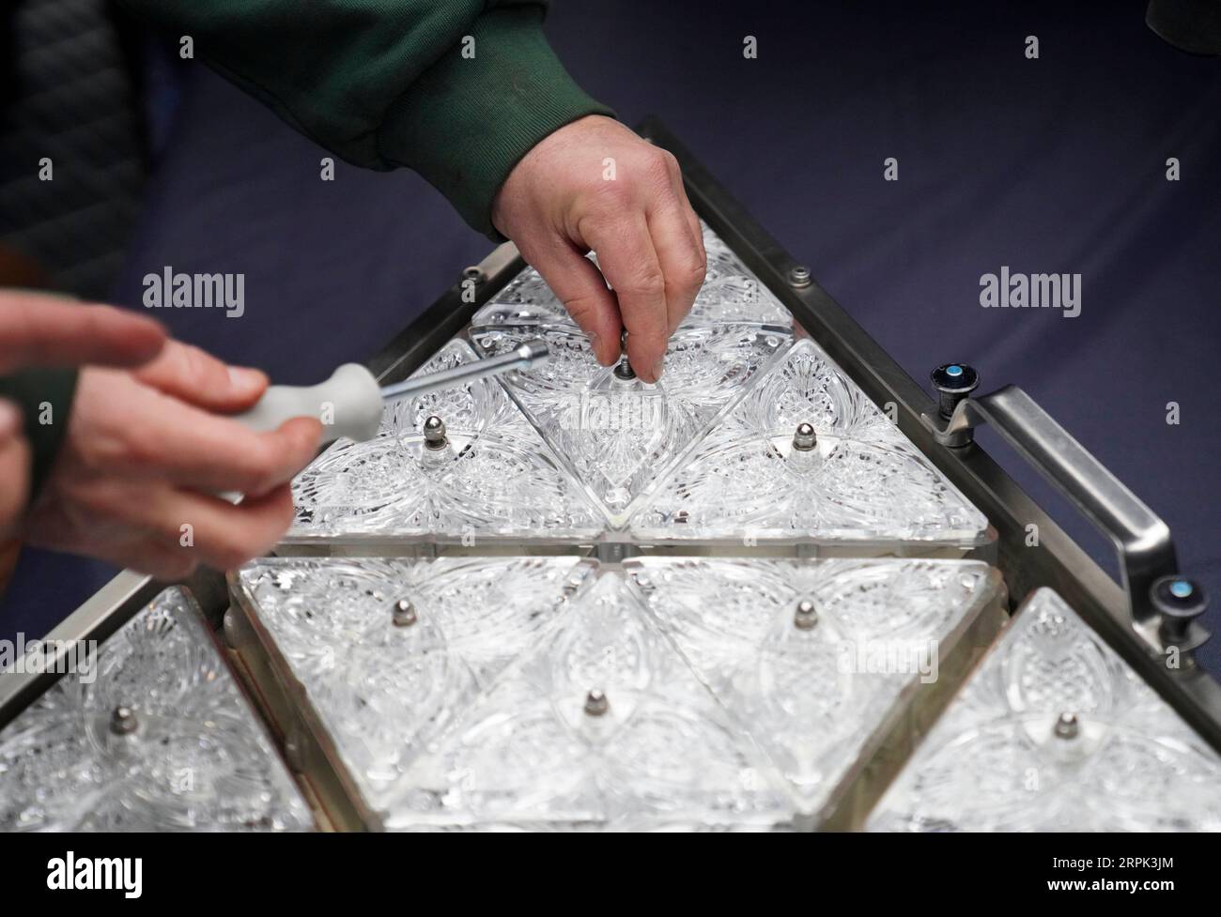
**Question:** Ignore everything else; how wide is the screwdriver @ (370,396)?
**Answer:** 2.5cm

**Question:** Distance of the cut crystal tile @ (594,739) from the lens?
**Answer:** 71.7cm

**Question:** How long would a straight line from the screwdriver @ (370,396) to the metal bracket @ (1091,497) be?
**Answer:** 25.6cm

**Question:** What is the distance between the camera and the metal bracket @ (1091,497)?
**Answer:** 72.9cm

